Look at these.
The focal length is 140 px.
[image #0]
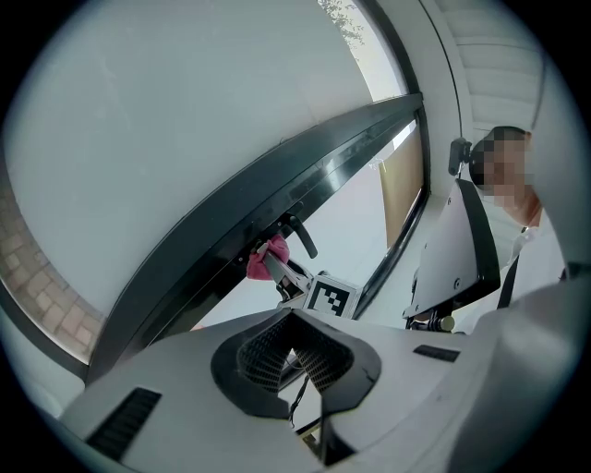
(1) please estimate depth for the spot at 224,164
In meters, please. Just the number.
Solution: 0.190
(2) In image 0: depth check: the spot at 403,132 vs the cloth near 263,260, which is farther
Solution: spot at 403,132
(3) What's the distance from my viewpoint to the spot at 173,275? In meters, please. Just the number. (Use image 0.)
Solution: 0.154
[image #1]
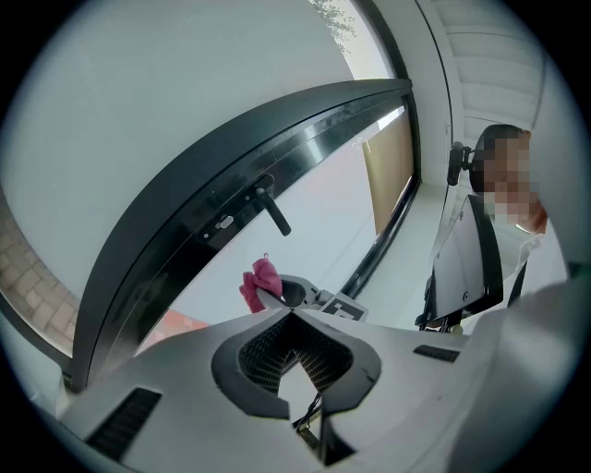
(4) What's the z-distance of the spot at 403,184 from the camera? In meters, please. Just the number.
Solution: 0.656
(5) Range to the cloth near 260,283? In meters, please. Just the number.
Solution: 0.247
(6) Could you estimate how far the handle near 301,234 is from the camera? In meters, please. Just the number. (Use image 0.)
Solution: 0.253
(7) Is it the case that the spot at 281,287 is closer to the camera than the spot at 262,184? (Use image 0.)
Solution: no
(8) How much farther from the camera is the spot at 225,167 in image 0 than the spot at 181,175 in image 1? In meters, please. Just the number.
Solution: 0.054
